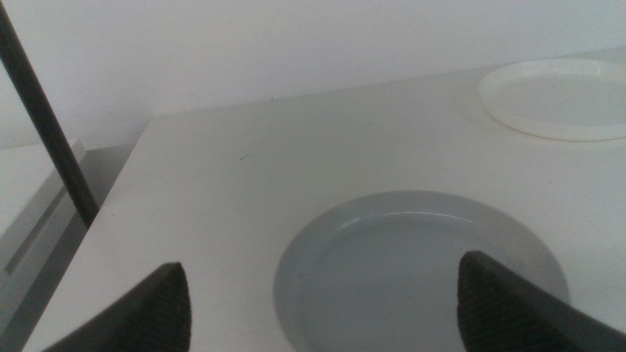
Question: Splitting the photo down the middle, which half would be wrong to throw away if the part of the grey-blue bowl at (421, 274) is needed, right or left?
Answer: Right.

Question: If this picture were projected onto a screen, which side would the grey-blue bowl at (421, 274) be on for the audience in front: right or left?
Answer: Right.

